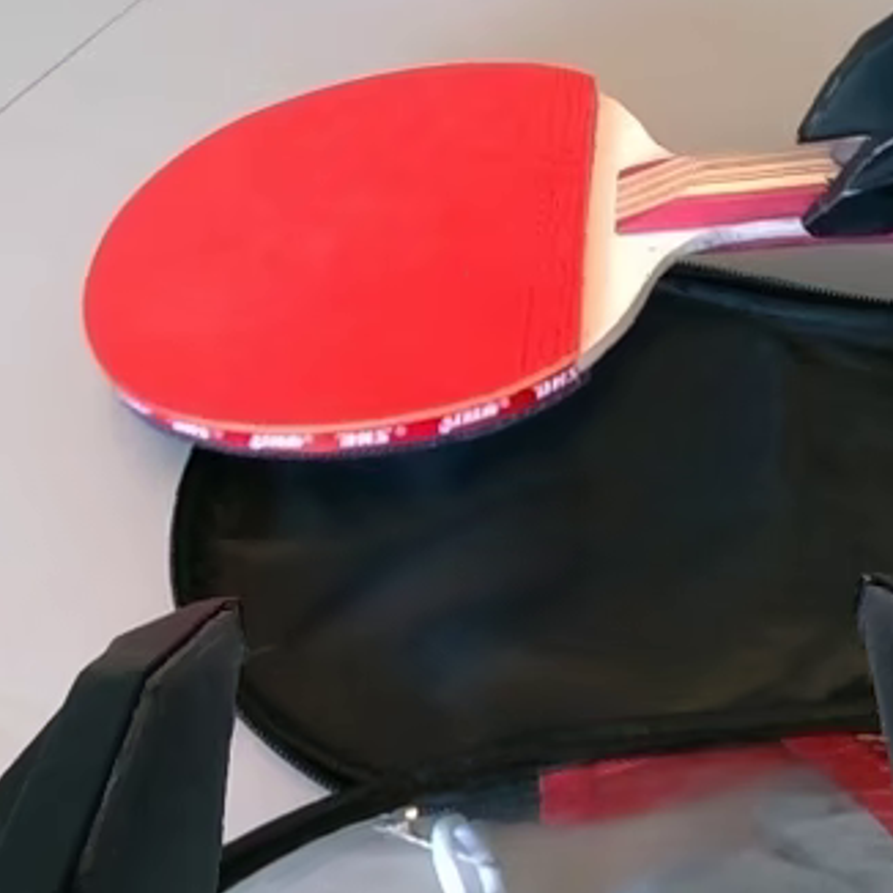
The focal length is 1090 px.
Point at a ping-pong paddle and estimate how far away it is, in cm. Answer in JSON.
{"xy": [398, 256], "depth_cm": 31.7}
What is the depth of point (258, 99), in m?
0.424
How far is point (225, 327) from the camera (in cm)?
31.2
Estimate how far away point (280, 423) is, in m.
0.286
